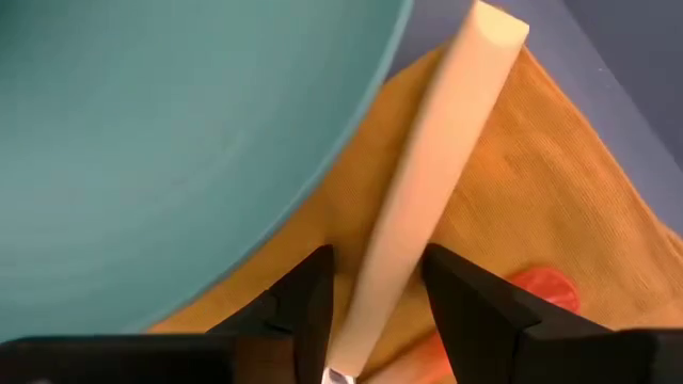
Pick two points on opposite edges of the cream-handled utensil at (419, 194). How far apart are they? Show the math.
Real size ≈ 1.6 cm
Opposite edges: (391, 181), (444, 207)
Size in the image = sqrt((444 - 391)^2 + (207 - 181)^2) = 59 px
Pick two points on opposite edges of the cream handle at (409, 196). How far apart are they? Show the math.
Real size ≈ 1.6 cm
Opposite edges: (389, 186), (443, 212)
Size in the image = sqrt((443 - 389)^2 + (212 - 186)^2) = 60 px
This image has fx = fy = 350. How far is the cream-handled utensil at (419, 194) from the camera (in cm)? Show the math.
Distance = focal length * real size / size in the image = 350 * 1.6 / 59 = 9.5 cm
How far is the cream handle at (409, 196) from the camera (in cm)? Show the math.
Distance = focal length * real size / size in the image = 350 * 1.6 / 60 = 9.3 cm
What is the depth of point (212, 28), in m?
0.106
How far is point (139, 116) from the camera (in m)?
0.107
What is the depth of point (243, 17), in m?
0.105
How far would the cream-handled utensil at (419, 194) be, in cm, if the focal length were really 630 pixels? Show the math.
Distance = focal length * real size / size in the image = 630 * 1.6 / 59 = 17.1 cm
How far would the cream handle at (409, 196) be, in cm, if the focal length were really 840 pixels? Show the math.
Distance = focal length * real size / size in the image = 840 * 1.6 / 60 = 22.4 cm
